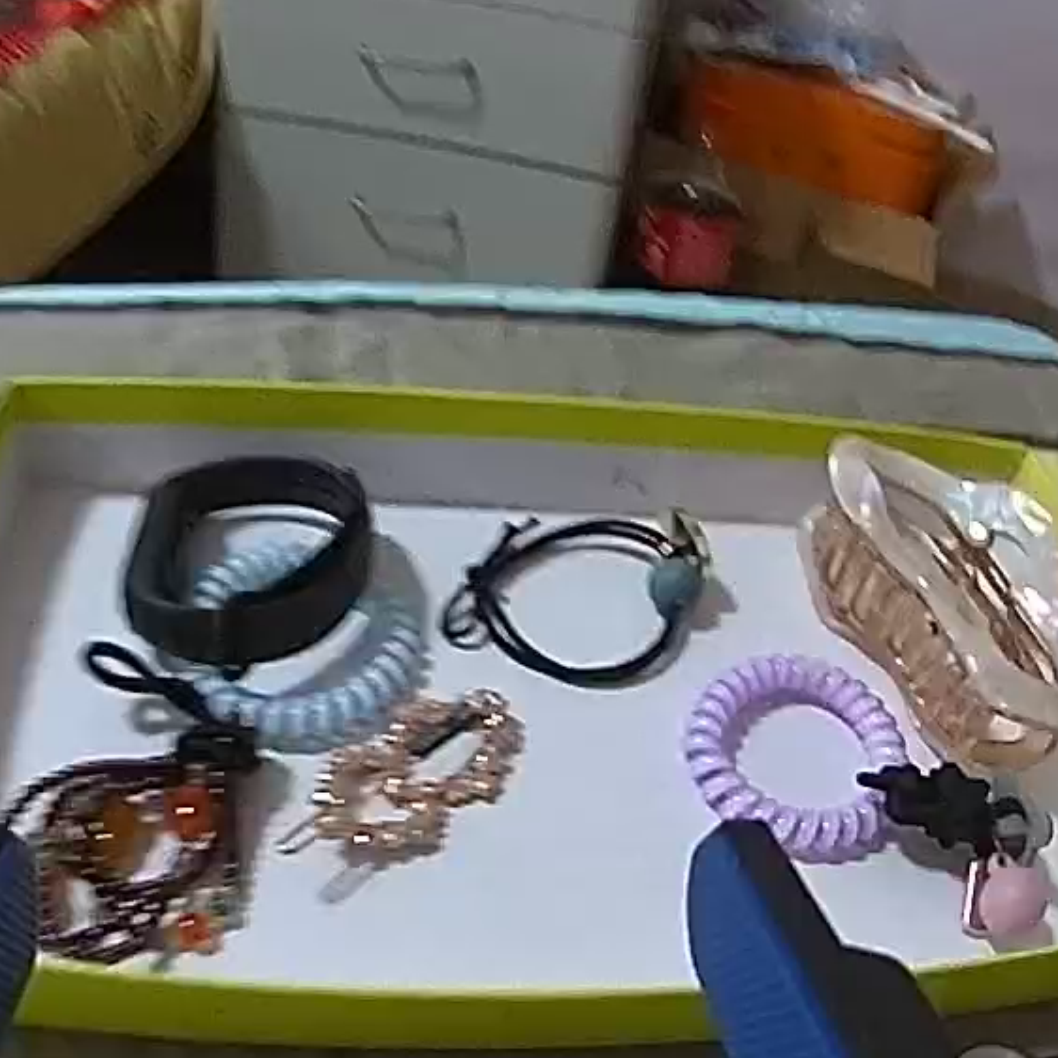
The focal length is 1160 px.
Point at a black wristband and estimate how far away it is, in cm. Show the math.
Pixel: (275, 622)
Edges: (127, 565), (369, 565)
Apparent size = 369 - 127 = 242 px
Physical size ≈ 5.2 cm
Depth = focal length × physical size / apparent size = 1160 × 5.2 / 242 = 24.9 cm
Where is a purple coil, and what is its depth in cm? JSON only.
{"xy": [819, 834], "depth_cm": 22.2}
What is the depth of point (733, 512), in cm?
30.0
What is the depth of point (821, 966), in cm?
8.7
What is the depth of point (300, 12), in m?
0.950
